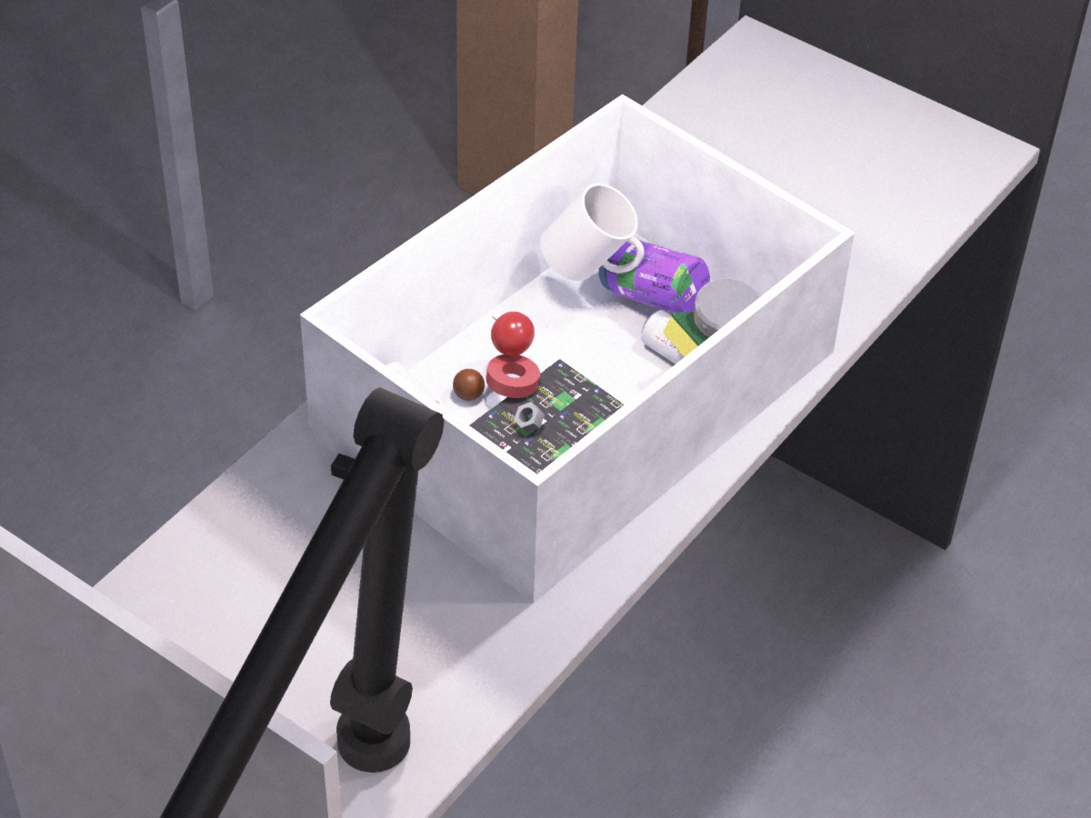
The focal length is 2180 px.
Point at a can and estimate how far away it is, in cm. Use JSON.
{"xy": [721, 304], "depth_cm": 281.2}
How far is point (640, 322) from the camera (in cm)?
299.4
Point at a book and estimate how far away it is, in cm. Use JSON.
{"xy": [561, 422], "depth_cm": 282.9}
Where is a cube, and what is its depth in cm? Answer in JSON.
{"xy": [341, 465], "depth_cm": 277.6}
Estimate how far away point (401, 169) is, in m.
4.637
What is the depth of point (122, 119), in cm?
472.5
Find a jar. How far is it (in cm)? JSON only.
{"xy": [657, 277], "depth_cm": 291.3}
